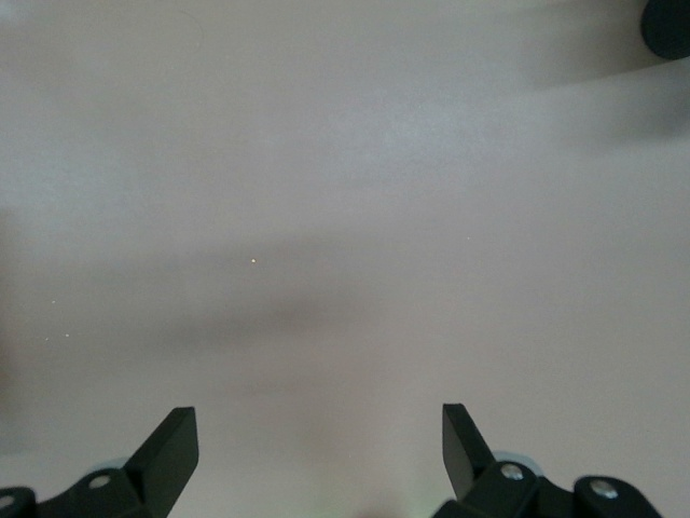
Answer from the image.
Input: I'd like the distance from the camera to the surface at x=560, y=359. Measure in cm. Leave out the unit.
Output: 63.3
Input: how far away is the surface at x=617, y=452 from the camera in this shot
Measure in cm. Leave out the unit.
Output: 66.1
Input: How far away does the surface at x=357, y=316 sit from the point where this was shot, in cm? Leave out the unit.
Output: 62.5
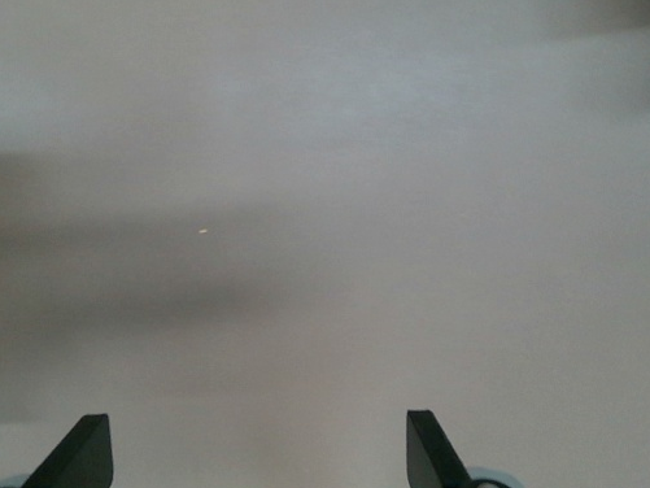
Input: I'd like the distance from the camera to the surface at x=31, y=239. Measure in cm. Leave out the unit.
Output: 59.4
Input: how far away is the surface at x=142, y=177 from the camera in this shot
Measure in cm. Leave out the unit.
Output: 58.5
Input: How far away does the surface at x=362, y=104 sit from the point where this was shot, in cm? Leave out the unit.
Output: 58.0
